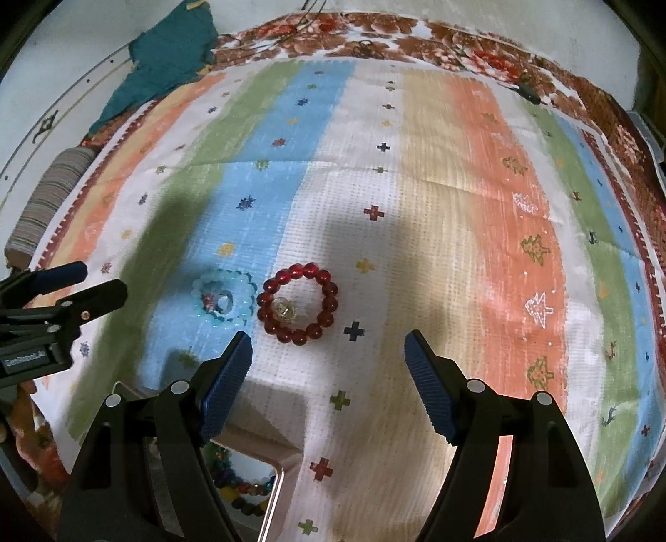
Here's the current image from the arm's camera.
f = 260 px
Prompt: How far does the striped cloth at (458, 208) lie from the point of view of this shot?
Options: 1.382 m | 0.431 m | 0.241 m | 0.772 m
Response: 0.241 m

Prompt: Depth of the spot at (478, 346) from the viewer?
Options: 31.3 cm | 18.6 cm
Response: 18.6 cm

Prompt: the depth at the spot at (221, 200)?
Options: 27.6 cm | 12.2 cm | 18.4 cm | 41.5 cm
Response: 27.6 cm

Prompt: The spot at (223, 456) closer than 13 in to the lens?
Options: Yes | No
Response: Yes

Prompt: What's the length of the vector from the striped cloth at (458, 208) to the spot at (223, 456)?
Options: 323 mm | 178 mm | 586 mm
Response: 323 mm

